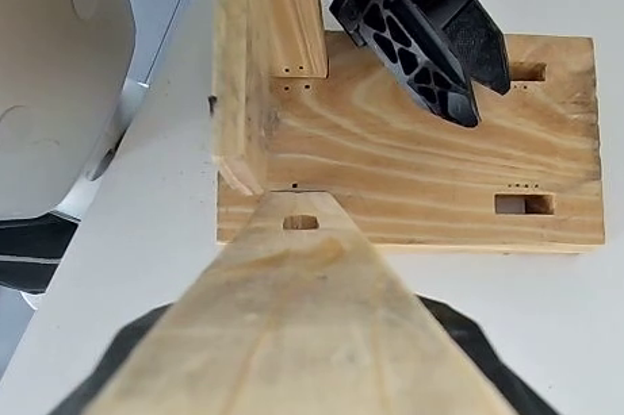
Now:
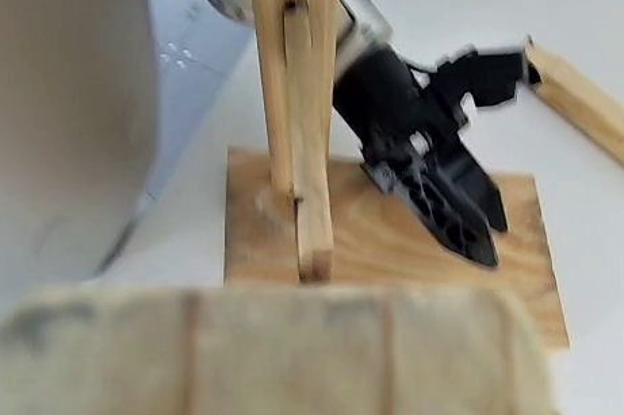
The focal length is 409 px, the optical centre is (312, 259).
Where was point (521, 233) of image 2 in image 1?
[566, 110]
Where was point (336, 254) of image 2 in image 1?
[336, 145]
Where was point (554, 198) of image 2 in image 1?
[614, 63]
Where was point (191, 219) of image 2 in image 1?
[182, 112]
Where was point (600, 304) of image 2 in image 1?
out of view
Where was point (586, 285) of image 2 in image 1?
out of view
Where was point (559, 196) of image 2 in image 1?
[622, 61]
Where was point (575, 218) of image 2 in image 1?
out of view
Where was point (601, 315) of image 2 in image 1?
out of view
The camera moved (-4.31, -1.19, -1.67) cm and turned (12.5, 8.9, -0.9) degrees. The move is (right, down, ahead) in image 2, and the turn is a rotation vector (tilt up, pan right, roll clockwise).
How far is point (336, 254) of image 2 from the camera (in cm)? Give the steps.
Match in image 1: (336, 145)
Lens distortion: small
Corrected for the turn = (336, 145) rotated by (-12.5, -8.9, 0.9) degrees = (273, 237)
Shift in x = 273 - 336 = -63 px
Pixels from centre = 273 - 312 = -39 px
Depth = (focal length × move right - pixels from centre × move ahead) / shift = (409 × (-4.31) - (-39) × (-1.67)) / (-63) = (-1762.79 - 65.13) / (-63) = -1827.92 / (-63) = 29.0 cm
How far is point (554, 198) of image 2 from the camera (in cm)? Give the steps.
Match in image 1: (614, 63)
Lens distortion: small
Corrected for the turn = (614, 63) rotated by (-12.5, -8.9, 0.9) degrees = (511, 179)
Shift in x = 511 - 554 = -43 px
Pixels from centre = 511 - 312 = 199 px
Depth = (focal length × move right - pixels from centre × move ahead) / shift = (409 × (-4.31) - 199 × (-1.67)) / (-43) = (-1762.79 - (-332.33)) / (-43) = -1430.46 / (-43) = 33.3 cm
